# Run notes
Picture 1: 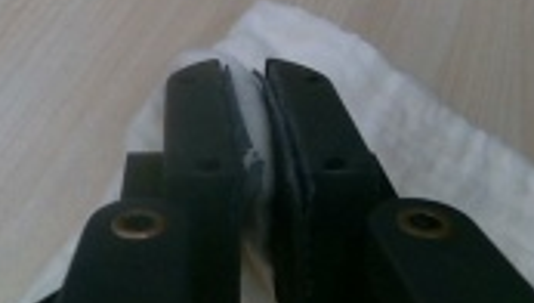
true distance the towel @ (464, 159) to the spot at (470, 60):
4 centimeters
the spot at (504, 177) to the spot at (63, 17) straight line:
13 centimeters
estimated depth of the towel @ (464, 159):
20 centimeters
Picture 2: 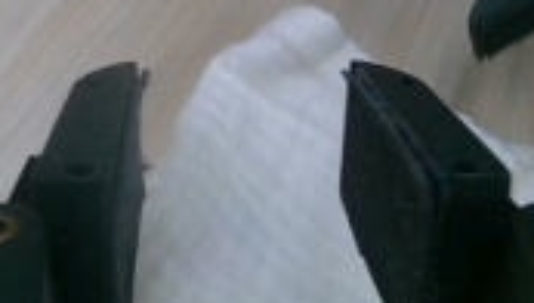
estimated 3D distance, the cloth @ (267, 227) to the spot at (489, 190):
10 centimeters
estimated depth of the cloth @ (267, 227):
17 centimeters
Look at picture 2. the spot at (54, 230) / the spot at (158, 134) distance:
11 centimeters
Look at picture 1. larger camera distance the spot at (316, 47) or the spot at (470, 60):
the spot at (470, 60)
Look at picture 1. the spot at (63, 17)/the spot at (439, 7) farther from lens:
the spot at (439, 7)
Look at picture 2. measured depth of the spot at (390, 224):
9 centimeters
